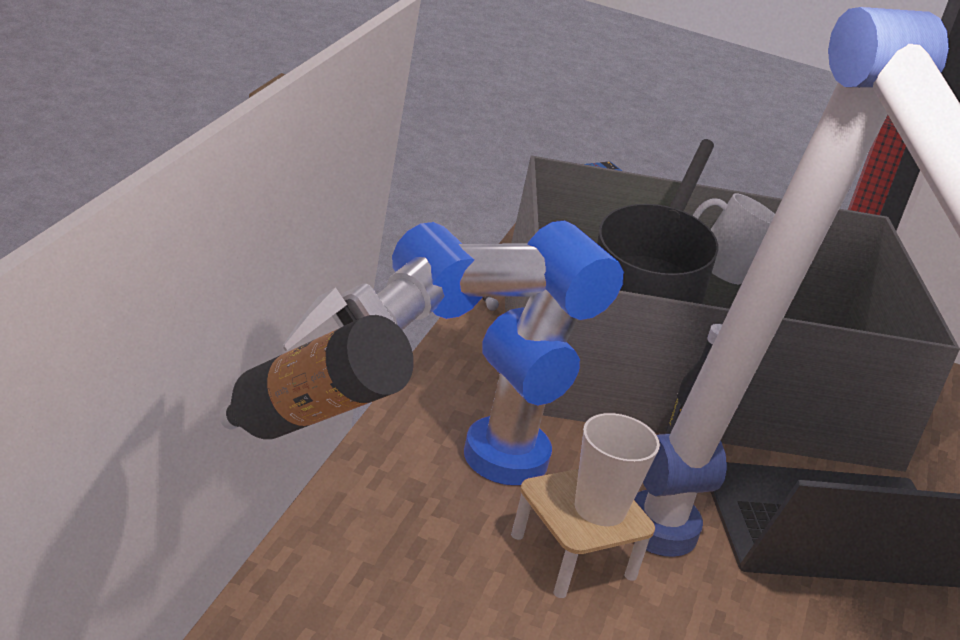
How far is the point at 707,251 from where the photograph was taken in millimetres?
1926

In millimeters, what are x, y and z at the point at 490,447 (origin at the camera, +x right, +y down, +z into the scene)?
(14, 170, 1777)

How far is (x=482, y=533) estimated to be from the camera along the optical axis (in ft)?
5.513

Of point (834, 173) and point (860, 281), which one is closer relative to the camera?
point (834, 173)

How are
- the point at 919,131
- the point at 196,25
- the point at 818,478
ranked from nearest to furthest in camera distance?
the point at 919,131 < the point at 818,478 < the point at 196,25

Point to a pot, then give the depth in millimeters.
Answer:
(664, 242), 1985 millimeters

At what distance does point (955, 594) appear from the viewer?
1.749m

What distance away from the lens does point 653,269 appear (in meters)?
1.982

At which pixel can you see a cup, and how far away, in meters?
(609, 474), 1.554 meters

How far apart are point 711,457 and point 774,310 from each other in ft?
0.845

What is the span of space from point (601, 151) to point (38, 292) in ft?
12.333

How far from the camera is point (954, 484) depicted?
1.965 metres

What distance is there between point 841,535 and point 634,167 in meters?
3.406

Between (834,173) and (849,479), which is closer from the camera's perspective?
(834,173)

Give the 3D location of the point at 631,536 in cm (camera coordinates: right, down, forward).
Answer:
(18.2, 25.9, 159.9)

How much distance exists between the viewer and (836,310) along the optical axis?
2.285 metres

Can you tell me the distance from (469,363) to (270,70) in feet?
10.990

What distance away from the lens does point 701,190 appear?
2.168m

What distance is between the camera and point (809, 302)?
2.277 m
